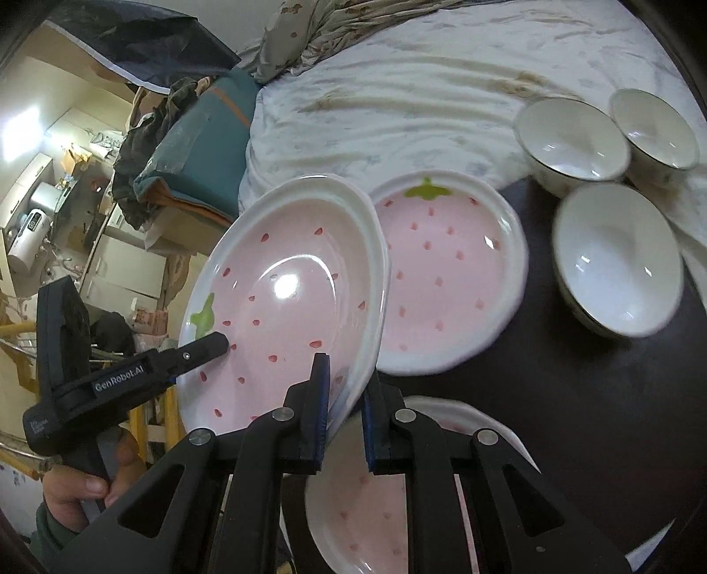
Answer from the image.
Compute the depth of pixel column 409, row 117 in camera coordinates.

32.6 cm

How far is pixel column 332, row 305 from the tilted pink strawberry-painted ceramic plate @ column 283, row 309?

4.3 cm

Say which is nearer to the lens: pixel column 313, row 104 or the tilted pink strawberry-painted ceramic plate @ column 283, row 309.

the tilted pink strawberry-painted ceramic plate @ column 283, row 309

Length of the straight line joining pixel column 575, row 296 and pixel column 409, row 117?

33.3 cm

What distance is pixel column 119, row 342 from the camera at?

145.4 cm

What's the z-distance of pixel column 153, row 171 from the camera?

34.7 cm

